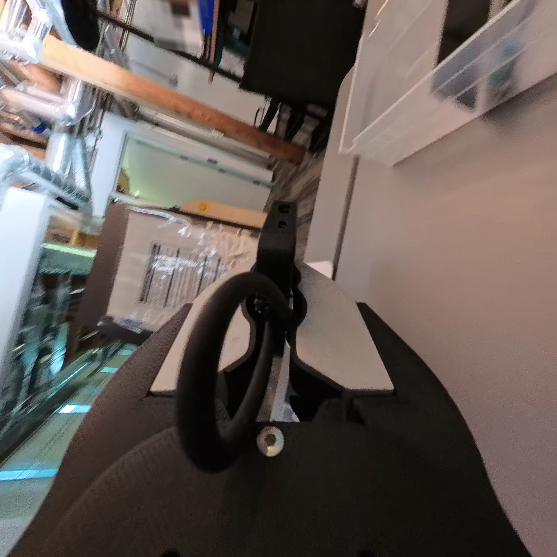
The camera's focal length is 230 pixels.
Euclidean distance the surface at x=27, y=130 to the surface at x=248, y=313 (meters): 4.268
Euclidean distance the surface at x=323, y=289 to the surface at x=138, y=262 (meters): 0.471
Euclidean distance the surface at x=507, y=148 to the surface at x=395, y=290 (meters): 0.200
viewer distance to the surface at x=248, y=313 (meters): 0.090
